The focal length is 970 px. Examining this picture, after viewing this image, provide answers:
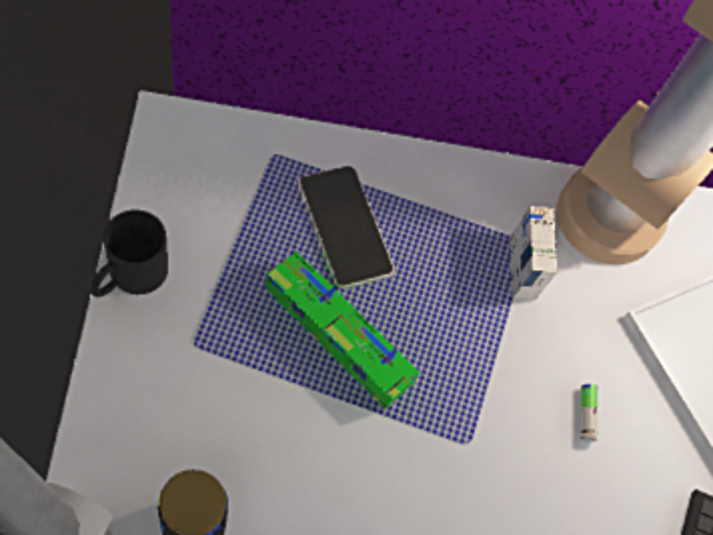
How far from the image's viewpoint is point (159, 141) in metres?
1.210

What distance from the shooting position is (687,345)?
1.190 meters

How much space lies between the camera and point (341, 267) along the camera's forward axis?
1.159 metres

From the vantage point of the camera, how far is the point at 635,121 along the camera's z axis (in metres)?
1.110

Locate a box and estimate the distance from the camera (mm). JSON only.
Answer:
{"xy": [533, 253], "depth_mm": 1126}

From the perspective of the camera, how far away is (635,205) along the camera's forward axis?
1129mm

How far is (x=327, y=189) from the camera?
1.204 metres

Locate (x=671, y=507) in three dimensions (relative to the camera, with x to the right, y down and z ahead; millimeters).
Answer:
(353, 270, 1099)

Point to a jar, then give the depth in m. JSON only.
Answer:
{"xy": [193, 511], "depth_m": 0.908}

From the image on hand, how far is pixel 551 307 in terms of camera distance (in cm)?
118.9

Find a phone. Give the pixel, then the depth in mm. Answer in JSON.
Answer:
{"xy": [345, 227], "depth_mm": 1184}

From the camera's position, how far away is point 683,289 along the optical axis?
1.206 meters

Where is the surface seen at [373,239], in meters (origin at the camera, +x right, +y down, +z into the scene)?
(0.020, -0.033, 1.183)
